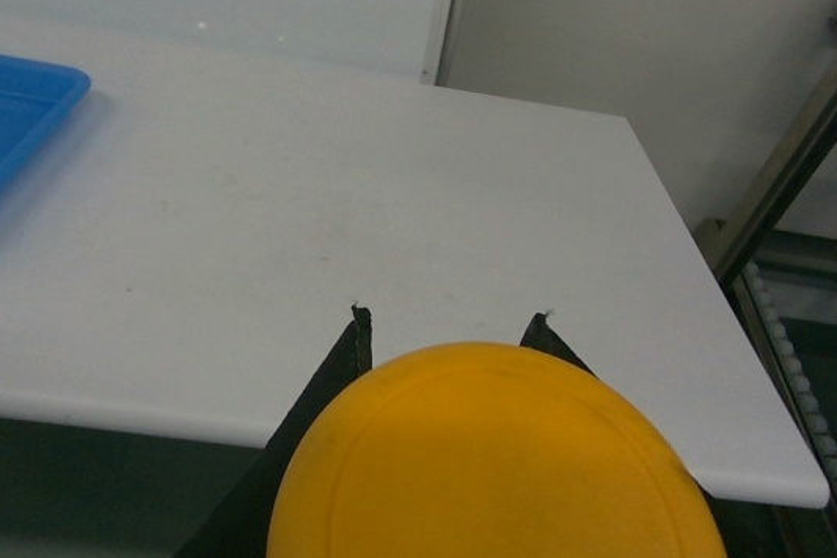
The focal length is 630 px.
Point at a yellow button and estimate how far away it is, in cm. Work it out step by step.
Pixel: (493, 461)
Edge pixels: (296, 453), (676, 453)
Size in the image = 676 − 296 = 380 px
Real size ≈ 4.0 cm
Distance = focal length × real size / size in the image = 630 × 4.0 / 380 = 6.6 cm
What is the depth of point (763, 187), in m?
1.054
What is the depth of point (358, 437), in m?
0.067
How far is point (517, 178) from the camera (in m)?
0.649
